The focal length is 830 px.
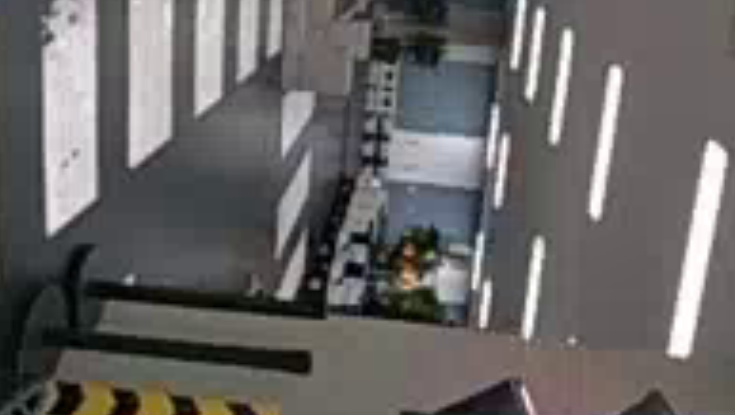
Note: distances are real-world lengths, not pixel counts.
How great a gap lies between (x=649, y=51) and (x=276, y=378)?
3.923m

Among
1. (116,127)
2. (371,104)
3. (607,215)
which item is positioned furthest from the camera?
(371,104)

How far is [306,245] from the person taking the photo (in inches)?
383.46

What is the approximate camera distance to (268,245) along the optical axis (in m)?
7.023

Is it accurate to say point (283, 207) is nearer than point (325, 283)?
Yes

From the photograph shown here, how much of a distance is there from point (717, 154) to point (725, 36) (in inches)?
25.12

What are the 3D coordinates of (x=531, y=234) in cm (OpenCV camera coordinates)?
(192.2, 29.6, 980.2)

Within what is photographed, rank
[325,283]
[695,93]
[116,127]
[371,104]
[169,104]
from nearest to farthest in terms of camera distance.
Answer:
[116,127] → [169,104] → [695,93] → [325,283] → [371,104]

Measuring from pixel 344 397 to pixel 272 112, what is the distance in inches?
155.42

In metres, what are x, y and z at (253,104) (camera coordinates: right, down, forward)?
(-0.787, -0.716, 5.655)

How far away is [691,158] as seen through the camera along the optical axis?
15.347 ft

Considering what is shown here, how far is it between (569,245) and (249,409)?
560.6cm

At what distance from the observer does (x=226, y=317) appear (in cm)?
338.1

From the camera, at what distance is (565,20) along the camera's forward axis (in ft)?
29.294

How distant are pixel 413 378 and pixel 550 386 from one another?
0.485m

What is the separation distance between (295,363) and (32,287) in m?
0.865

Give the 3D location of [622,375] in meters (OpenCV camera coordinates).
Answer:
(0.934, 0.608, 3.096)

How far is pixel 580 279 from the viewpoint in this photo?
283.60 inches

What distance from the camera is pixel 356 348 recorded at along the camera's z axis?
313.6cm

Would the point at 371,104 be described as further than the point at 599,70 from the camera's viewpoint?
Yes

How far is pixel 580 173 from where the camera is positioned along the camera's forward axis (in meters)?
7.538

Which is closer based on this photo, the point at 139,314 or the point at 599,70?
the point at 139,314

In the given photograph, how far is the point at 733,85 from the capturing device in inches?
161.84
